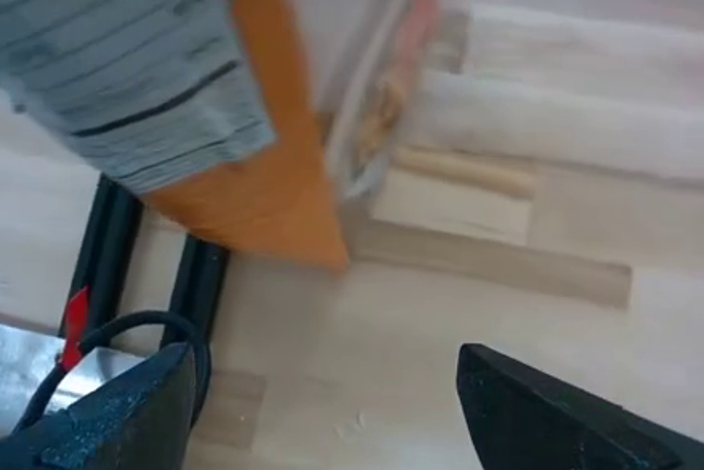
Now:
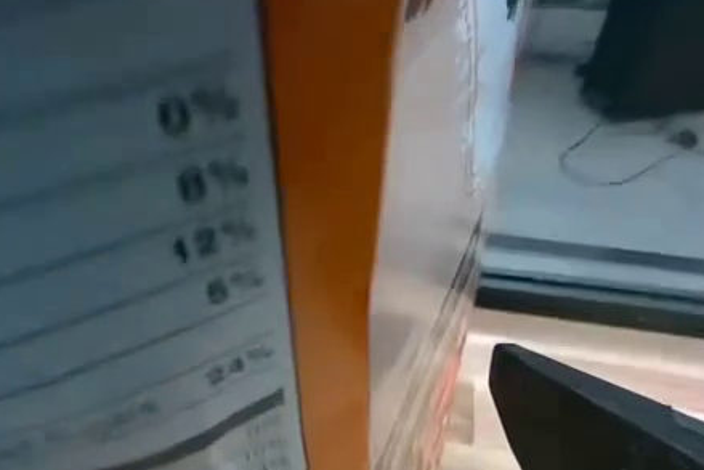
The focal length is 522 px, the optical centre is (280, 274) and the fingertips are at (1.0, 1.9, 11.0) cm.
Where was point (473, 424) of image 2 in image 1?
[464, 54]
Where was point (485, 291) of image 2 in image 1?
out of view
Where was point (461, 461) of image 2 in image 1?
[445, 88]
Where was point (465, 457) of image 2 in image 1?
[455, 85]
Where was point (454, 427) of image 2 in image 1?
[437, 57]
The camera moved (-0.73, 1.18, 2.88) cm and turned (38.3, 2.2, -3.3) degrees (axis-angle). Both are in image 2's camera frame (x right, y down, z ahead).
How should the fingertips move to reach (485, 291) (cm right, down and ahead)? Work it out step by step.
Match in image 1: out of view, so can't triangulate
Estimated depth ≈ 34.6 cm
Right of the camera = (x − centre x) × depth / focal length = (485 − 280) × 34.6 / 522 = 13.6 cm
Down from the camera = (y − centre y) × depth / focal length = (291 − 274) × 34.6 / 522 = 1.1 cm
Offset = (right, down, depth) − fingertips = (13.6, 1.1, 34.6) − (1.0, 1.9, 11.0) = (12.6, -0.8, 23.6) cm
Would closing now pinch that exact spot? no
